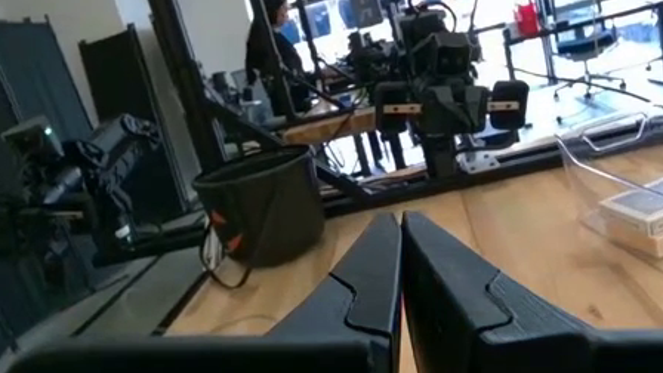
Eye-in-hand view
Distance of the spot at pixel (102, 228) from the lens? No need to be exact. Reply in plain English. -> Roughly 0.88 m.
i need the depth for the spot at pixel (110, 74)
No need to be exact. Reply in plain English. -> Its depth is about 3.97 m.
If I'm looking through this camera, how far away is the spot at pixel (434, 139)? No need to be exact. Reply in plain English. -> 0.74 m.
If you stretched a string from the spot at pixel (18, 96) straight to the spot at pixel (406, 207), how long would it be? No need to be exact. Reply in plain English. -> The distance is about 2.97 m.
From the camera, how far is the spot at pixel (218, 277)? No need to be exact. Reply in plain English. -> It's roughly 0.68 m from the lens.
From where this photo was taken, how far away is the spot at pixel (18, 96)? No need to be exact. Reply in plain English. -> That's 2.91 m.
